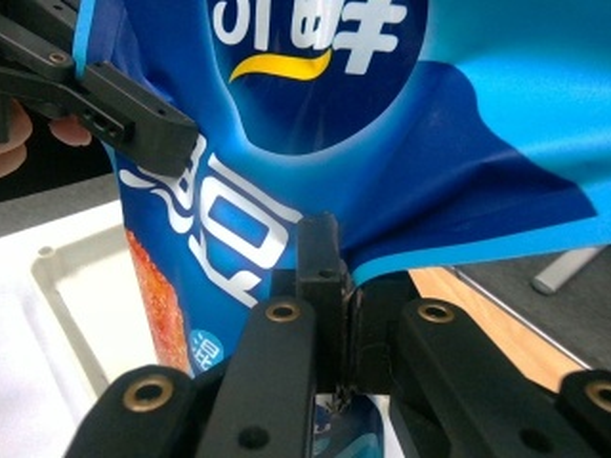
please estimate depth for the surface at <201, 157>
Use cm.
About 12.7 centimeters.
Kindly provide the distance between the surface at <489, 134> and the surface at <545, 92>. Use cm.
Close to 1.0 centimeters.
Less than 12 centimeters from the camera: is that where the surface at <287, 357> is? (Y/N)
Y.
